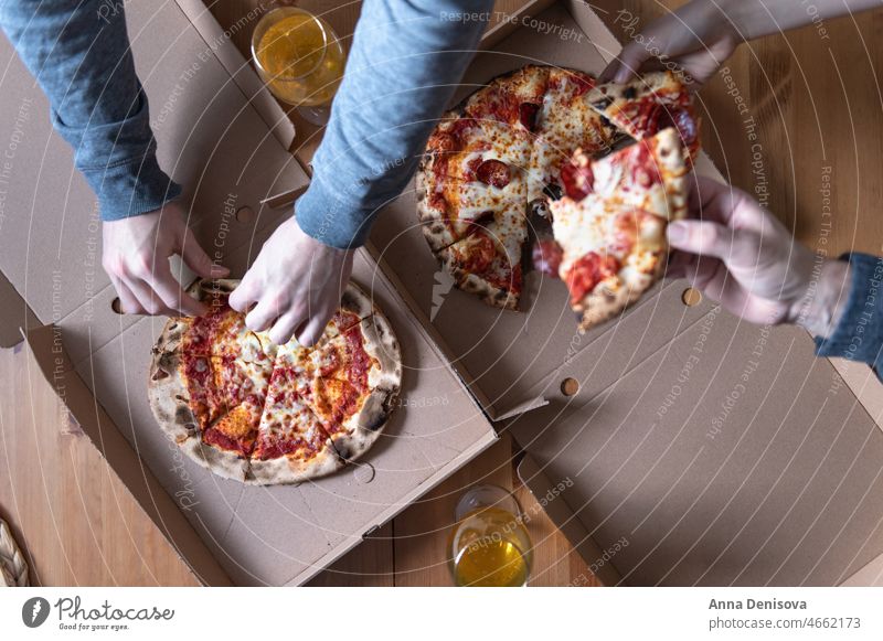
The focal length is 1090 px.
Q: Work out how far the pizza at pixel (x=542, y=167) is from the camera's viewpoint.
A: roughly 0.966 metres
Q: Work out how far the glass of beer at pixel (x=299, y=60) is from the camera's viewpoint.
A: roughly 0.968 metres
Q: How wide is the glass of beer at pixel (x=299, y=60) from the gripper's point of view?
A: roughly 0.077 metres
